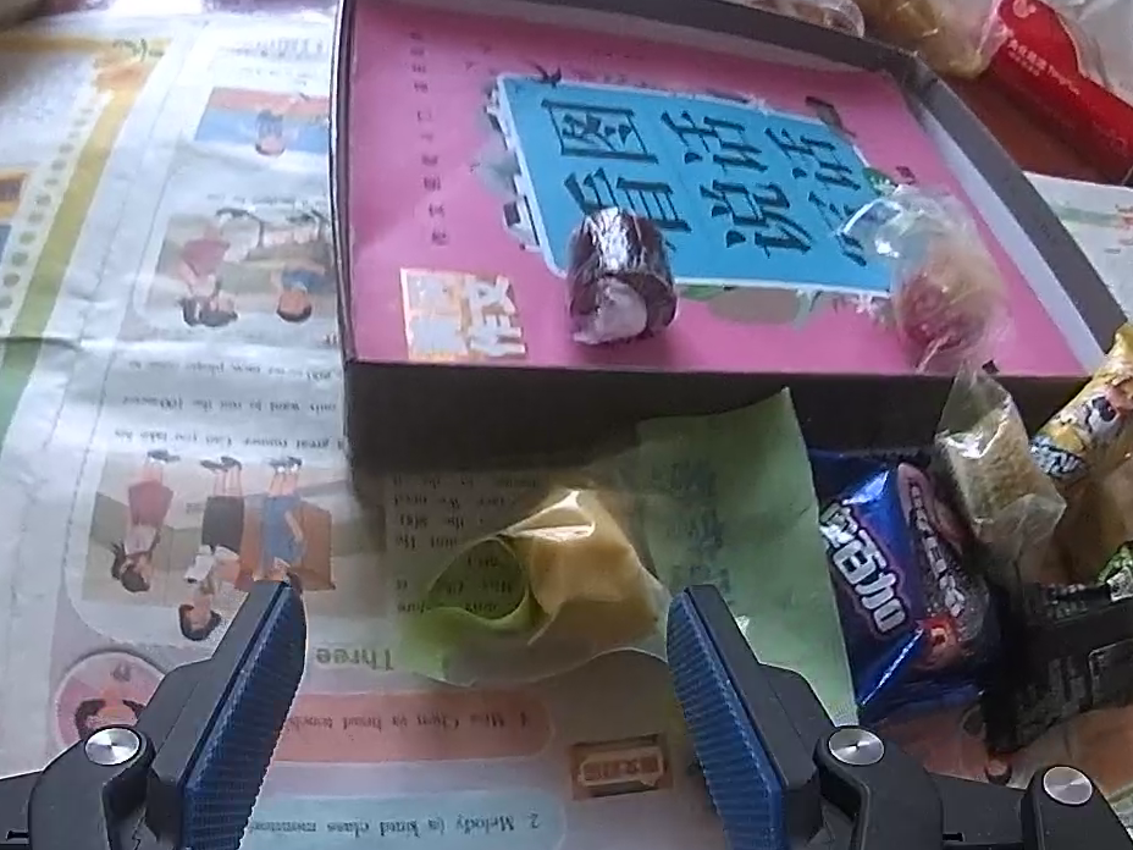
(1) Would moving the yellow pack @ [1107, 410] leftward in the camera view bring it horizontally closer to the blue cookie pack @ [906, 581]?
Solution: yes
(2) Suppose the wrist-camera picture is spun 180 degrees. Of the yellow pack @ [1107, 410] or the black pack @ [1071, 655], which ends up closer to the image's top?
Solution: the black pack
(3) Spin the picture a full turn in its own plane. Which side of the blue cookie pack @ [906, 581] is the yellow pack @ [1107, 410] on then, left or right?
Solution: right
